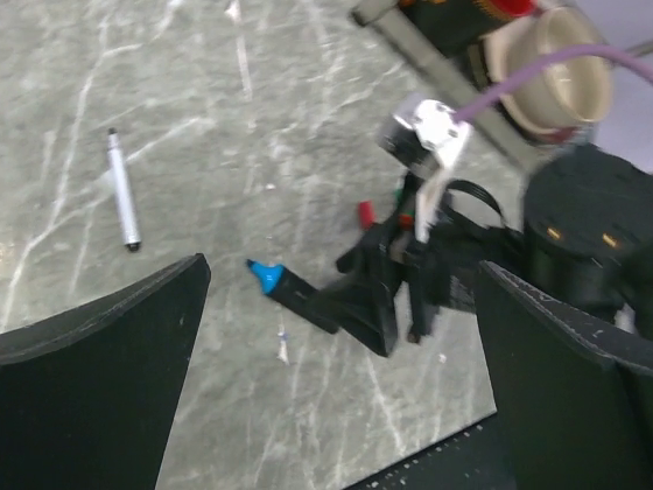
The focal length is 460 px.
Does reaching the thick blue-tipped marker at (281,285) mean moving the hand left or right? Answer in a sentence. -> Measured against the claw, the thick blue-tipped marker at (281,285) lies left.
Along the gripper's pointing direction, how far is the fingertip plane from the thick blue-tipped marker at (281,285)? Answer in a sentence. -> The remaining forward travel before the fingers are even with the thick blue-tipped marker at (281,285) is 10 cm.
